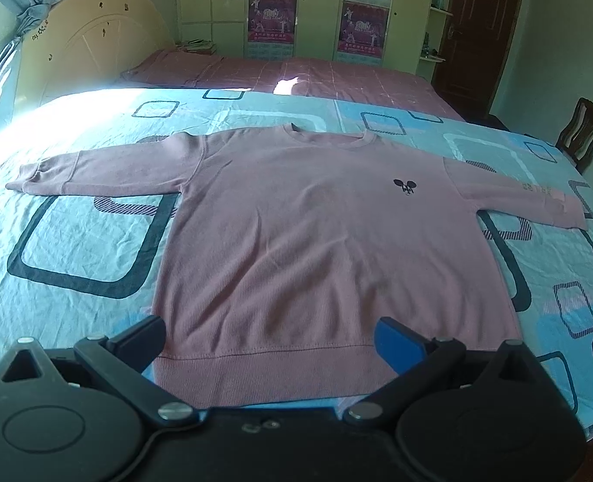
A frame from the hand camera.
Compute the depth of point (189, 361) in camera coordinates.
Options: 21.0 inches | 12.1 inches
12.1 inches
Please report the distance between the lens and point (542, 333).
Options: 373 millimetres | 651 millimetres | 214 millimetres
373 millimetres
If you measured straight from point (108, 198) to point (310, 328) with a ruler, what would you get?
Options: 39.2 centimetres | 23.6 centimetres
39.2 centimetres
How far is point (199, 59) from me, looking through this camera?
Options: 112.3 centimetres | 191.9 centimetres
191.9 centimetres
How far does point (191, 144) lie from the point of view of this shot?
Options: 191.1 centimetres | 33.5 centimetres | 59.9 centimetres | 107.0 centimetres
59.9 centimetres
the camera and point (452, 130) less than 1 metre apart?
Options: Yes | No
Yes
